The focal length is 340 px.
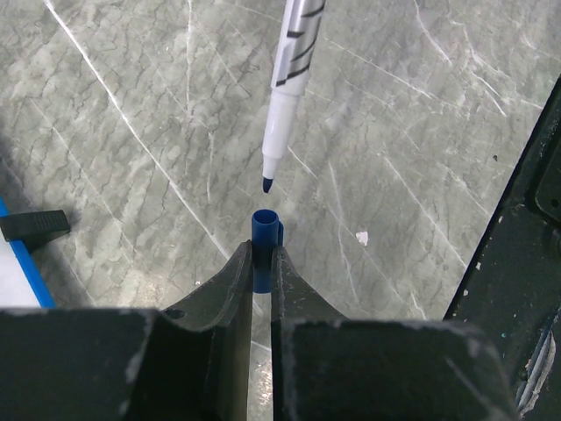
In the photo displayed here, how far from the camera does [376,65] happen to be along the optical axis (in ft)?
0.809

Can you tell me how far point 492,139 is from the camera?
0.248 m

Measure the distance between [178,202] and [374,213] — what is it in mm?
128

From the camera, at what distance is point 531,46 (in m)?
0.265

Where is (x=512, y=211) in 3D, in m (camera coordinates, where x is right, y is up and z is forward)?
(0.163, 0.001, 0.238)

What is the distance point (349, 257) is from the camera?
8.72 inches

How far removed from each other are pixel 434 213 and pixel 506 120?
95 millimetres

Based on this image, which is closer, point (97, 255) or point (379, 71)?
point (97, 255)

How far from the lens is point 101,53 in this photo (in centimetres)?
22.4

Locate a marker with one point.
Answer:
(289,79)

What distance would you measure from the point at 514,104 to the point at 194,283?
26.4 cm

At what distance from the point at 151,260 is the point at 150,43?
5.73 inches

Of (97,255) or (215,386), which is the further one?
(97,255)

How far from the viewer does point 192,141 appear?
22.2 cm

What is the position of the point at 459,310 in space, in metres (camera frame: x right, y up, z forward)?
(0.118, -0.064, 0.223)

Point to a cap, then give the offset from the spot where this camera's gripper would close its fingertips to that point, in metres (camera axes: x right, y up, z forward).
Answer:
(266, 230), offset (0.001, 0.011, -0.011)

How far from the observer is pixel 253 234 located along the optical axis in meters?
0.142

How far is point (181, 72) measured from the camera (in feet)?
0.750

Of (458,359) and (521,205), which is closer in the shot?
(458,359)
